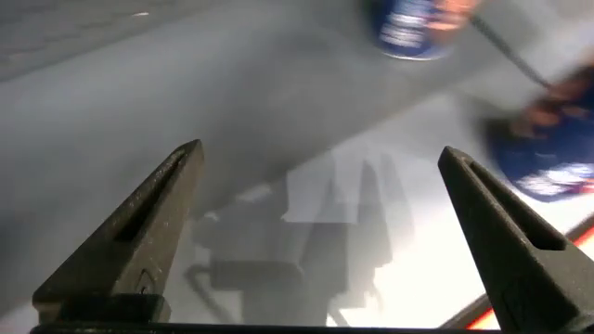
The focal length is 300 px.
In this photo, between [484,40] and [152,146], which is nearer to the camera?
[152,146]

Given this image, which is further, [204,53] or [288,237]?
[204,53]

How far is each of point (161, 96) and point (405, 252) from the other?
20.4 centimetres

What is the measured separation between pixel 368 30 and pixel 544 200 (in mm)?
187

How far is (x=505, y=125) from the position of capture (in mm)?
231

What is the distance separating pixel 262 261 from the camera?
0.183 meters

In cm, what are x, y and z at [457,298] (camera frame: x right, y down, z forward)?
(9.5, 7.6, 18.0)

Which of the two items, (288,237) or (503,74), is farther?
(503,74)

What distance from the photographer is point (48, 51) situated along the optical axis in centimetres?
22.7

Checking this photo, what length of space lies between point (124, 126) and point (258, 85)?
0.333 ft

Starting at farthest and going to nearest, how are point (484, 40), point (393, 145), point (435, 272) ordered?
point (484, 40)
point (393, 145)
point (435, 272)

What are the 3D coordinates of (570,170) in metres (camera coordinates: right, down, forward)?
(0.153, 0.000, 0.169)

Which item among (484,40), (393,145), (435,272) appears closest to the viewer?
(435,272)

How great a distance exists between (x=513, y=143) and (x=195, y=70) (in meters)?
0.236

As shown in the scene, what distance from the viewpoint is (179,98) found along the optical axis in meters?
0.226

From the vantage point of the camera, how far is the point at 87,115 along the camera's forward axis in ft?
0.713

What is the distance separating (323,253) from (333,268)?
0.035 ft

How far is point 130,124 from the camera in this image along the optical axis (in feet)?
0.707

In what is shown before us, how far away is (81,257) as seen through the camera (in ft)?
0.239

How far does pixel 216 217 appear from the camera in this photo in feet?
0.630

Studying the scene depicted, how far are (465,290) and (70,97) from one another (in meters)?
0.303

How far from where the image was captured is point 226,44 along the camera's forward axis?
0.247 m

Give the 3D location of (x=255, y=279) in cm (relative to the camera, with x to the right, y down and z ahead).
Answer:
(-2.6, 6.5, 17.9)
